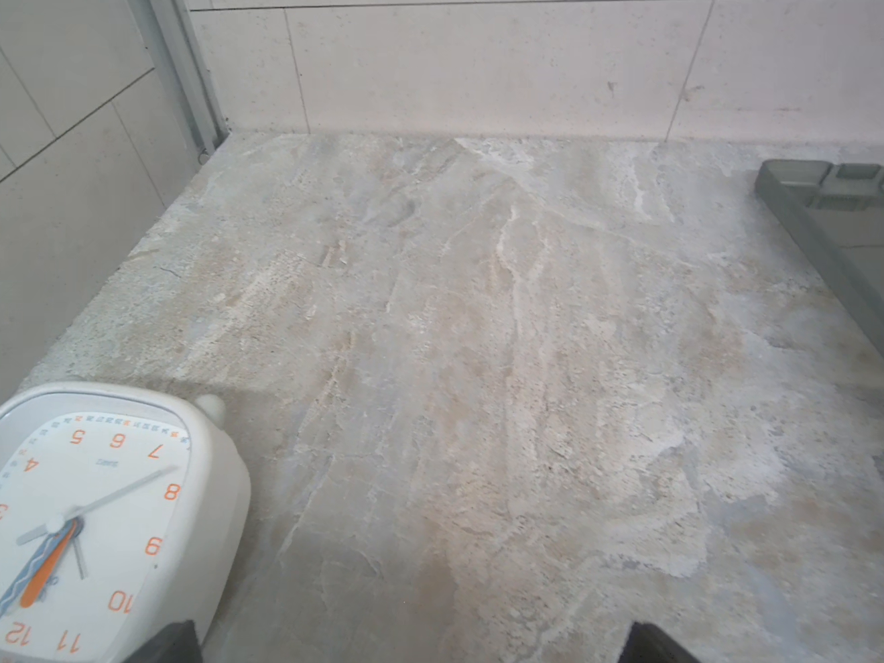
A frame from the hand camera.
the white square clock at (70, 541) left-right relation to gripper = Left
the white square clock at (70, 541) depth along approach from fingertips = 5 centimeters
